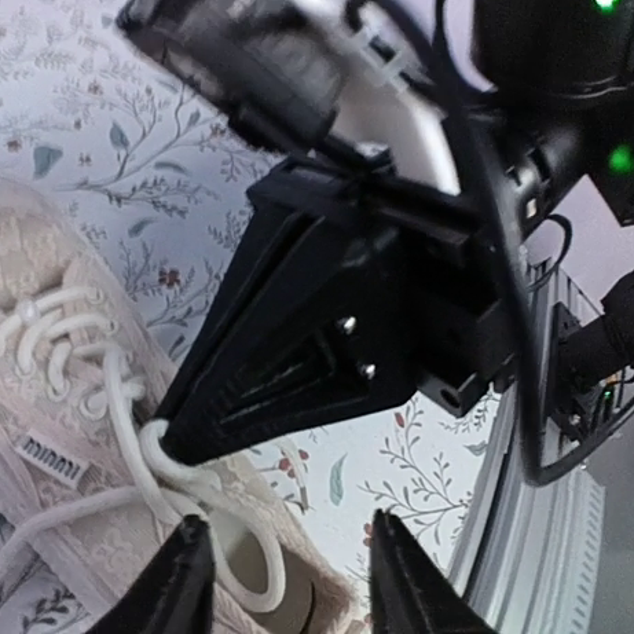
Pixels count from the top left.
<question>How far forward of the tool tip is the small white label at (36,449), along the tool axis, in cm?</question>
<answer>3.1 centimeters.</answer>
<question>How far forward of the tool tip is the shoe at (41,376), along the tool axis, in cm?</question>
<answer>5.6 centimeters.</answer>
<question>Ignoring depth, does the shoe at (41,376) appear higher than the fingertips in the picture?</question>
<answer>Yes.</answer>
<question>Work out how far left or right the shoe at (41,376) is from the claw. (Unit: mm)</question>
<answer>85 millimeters to the left.</answer>
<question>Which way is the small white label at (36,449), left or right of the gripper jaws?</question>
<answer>Left.</answer>
